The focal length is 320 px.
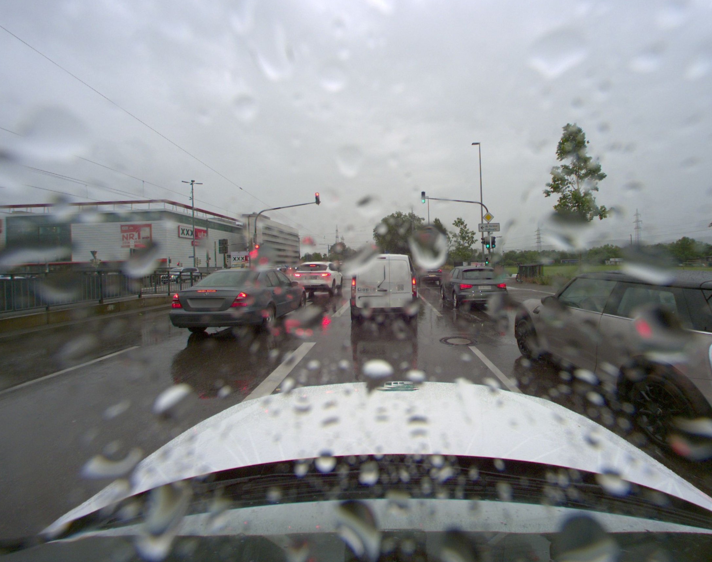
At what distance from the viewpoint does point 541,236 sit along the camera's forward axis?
2054 cm

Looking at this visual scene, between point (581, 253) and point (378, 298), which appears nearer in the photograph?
point (378, 298)

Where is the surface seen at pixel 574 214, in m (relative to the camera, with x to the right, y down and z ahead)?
(11.71, -3.47, 15.57)

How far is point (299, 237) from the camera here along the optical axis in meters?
14.4

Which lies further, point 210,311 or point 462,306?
point 462,306

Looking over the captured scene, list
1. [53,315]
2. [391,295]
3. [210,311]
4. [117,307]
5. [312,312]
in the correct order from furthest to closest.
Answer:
[312,312]
[117,307]
[53,315]
[391,295]
[210,311]

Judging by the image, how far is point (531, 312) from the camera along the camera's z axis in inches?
180

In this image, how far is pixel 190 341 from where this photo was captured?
6334 millimetres

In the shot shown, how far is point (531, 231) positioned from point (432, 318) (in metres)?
17.0

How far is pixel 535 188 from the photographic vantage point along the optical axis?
66.4 feet

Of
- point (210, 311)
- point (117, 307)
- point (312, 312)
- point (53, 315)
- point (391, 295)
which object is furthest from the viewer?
point (312, 312)

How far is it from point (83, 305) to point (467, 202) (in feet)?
69.0

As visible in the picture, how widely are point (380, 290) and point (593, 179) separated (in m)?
14.6

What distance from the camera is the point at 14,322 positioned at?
795 centimetres

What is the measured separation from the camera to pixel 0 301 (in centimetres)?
778

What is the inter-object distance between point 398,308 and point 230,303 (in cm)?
367

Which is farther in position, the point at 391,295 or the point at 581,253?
the point at 581,253

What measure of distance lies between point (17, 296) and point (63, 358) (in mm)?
1921

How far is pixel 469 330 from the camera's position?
9.48 m

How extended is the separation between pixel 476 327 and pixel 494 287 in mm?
1322

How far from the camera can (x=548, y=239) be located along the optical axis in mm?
20395

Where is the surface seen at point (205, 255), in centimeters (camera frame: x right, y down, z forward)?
(-290, -51, 654)

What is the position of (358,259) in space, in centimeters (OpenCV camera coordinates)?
(10, -53, 783)
